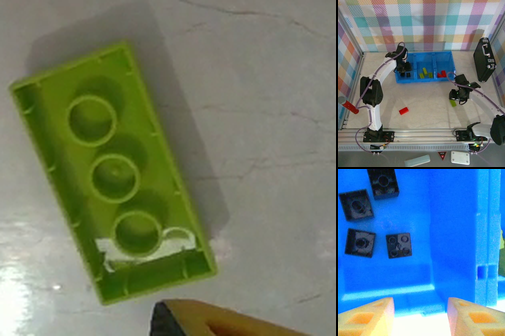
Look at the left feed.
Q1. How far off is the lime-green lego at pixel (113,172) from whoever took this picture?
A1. 0.164 metres

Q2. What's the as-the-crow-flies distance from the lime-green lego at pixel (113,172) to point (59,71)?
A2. 0.031 metres

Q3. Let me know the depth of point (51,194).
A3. 0.176 metres

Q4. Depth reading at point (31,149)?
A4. 0.171 metres

